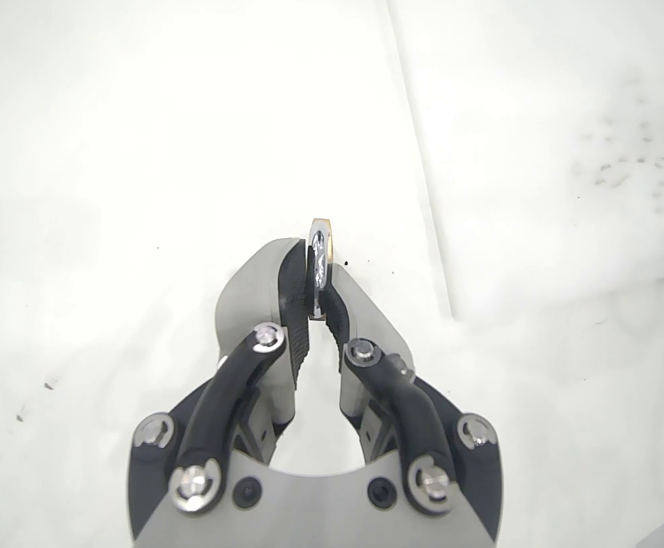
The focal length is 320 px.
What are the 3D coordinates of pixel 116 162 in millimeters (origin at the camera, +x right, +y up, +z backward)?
(-110, 57, -156)

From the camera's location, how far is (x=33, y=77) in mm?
150

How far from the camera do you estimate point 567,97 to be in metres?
0.189

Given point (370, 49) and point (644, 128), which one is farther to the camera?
point (644, 128)

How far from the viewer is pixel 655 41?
201 millimetres

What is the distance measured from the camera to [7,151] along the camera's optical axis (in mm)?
149

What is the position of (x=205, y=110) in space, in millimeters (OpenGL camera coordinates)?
(-66, 86, -162)

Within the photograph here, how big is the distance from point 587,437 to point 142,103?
32.1 cm

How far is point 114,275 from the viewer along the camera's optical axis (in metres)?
0.156

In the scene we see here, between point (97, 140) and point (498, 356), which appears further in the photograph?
point (498, 356)

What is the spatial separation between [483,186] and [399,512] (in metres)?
0.171

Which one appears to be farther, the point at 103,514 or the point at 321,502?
the point at 103,514

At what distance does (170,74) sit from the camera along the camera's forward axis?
0.160 metres

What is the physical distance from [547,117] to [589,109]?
0.105 feet

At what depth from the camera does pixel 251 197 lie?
0.166 metres

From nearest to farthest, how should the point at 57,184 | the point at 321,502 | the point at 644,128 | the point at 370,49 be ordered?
the point at 321,502 < the point at 57,184 < the point at 370,49 < the point at 644,128

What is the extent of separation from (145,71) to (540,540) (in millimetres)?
355

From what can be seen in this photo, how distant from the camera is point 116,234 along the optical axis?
15.6 cm

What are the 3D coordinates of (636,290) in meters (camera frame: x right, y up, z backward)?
(0.191, -0.010, -0.196)

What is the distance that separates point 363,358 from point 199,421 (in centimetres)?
4.4

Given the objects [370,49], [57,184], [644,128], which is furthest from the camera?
[644,128]

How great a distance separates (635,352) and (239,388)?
0.806 feet

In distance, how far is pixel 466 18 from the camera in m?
0.182
